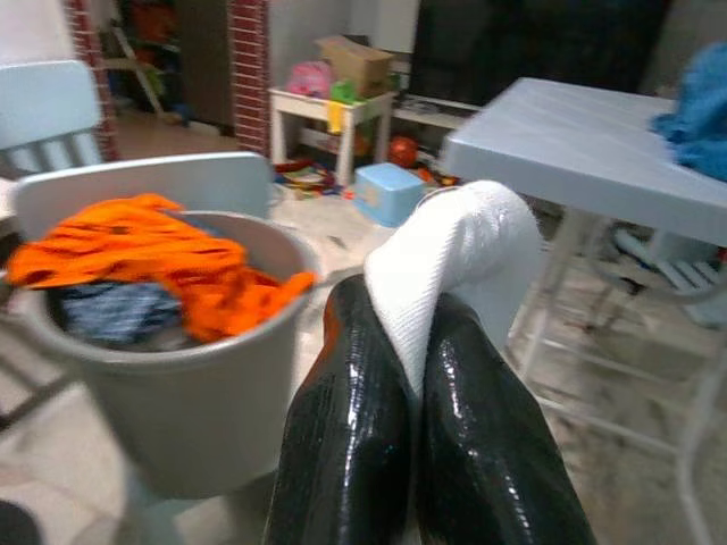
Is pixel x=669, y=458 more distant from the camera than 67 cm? yes
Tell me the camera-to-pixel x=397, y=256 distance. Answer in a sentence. Measured from the camera, pixel x=397, y=256 is 7.8 cm away.
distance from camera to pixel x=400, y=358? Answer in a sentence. The depth of pixel x=400, y=358 is 6.7 cm.
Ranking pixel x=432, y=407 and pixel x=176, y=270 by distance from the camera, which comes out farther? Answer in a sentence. In terms of distance to the camera, between pixel x=432, y=407 and pixel x=176, y=270 the larger belongs to pixel x=176, y=270.
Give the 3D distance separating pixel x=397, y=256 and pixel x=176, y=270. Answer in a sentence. In the real scene, pixel x=397, y=256 and pixel x=176, y=270 are separated by 48.1 cm, point to point.
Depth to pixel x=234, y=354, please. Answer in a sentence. The estimated depth of pixel x=234, y=354 from the camera is 45.9 cm.
